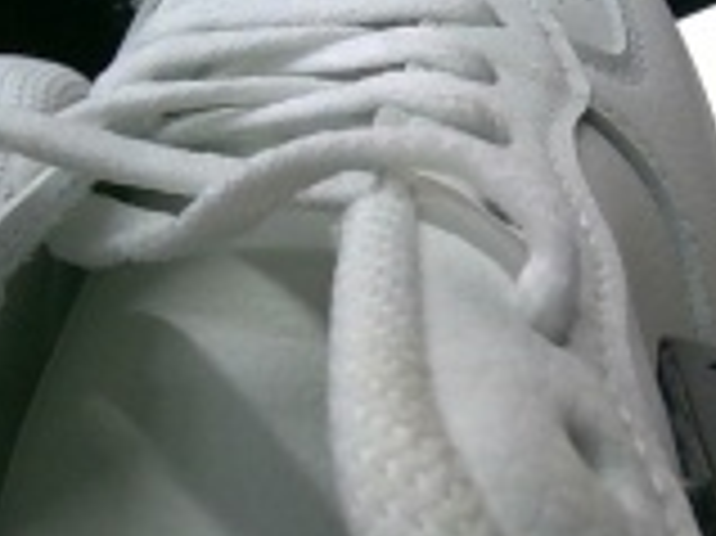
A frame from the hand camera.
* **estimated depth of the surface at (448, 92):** 10.5 cm
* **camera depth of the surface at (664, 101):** 14.5 cm
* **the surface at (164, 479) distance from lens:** 10.0 cm
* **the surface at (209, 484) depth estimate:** 9.9 cm
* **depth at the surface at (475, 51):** 11.8 cm
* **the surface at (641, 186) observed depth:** 12.9 cm
